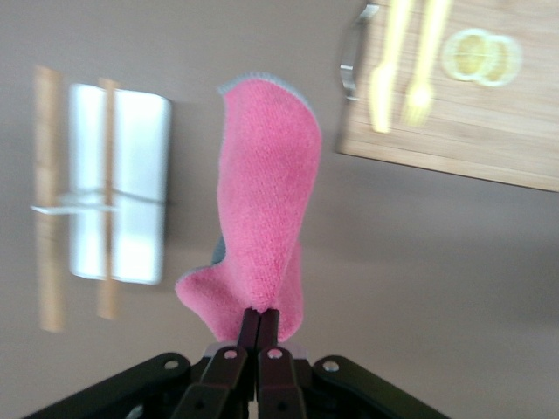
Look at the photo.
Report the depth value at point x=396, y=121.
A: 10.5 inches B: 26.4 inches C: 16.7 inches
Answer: C
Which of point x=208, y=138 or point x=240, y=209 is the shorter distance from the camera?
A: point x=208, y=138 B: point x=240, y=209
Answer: B
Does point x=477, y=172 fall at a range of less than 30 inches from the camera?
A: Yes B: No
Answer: A
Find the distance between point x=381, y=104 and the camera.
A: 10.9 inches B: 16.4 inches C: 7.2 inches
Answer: B
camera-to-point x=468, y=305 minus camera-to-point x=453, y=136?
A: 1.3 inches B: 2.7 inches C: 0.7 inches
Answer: B
